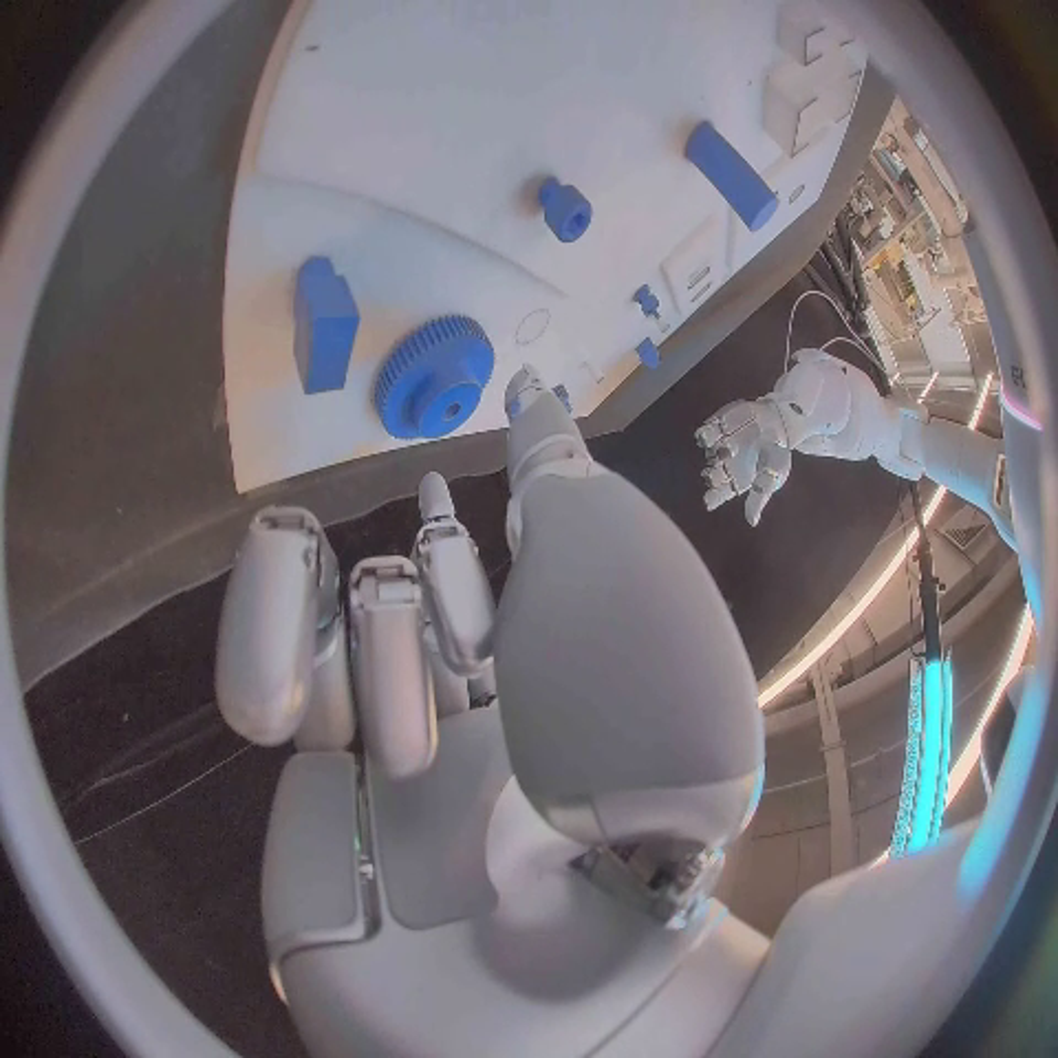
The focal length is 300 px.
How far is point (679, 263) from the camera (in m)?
0.163
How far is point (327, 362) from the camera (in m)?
0.063
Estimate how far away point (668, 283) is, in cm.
18.5
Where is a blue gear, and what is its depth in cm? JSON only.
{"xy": [435, 375], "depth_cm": 11.8}
